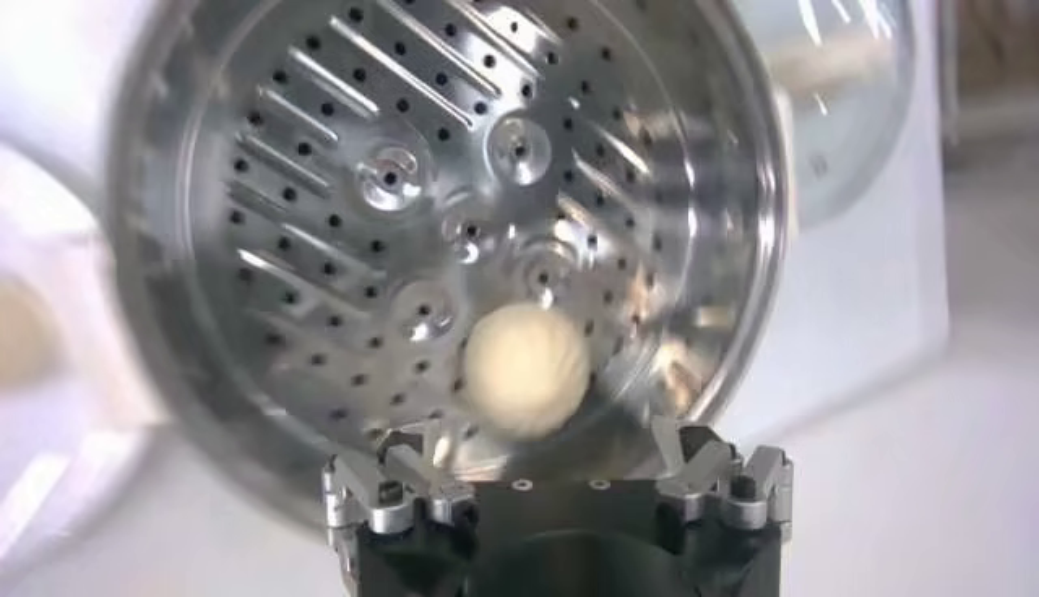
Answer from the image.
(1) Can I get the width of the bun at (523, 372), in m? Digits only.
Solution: 0.069
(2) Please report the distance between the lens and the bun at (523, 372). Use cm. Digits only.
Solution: 28.1
